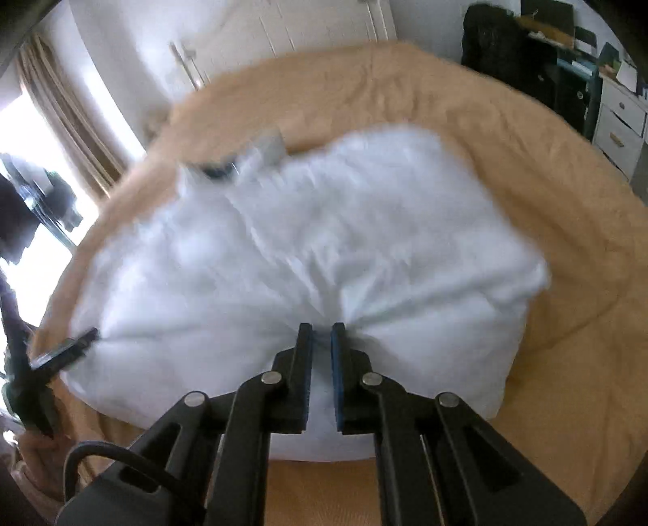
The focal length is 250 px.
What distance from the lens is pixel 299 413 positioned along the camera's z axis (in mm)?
67

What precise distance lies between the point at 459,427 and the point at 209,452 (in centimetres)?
7.3

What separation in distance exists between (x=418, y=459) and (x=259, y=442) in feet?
0.129

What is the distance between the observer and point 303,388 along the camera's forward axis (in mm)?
77

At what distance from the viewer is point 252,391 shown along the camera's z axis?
6.9 cm

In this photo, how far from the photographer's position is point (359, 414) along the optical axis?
66 mm

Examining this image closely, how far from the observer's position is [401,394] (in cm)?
6.9

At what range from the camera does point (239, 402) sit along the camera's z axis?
6.4 cm

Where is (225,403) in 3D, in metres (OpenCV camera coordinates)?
(-0.031, 0.044, 0.069)

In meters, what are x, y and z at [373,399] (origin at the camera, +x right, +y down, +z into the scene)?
(0.017, 0.041, 0.070)

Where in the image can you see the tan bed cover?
[527,162]

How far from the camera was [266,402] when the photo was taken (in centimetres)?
6.8

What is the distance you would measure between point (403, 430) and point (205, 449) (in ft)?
0.182

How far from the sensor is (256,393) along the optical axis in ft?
0.227
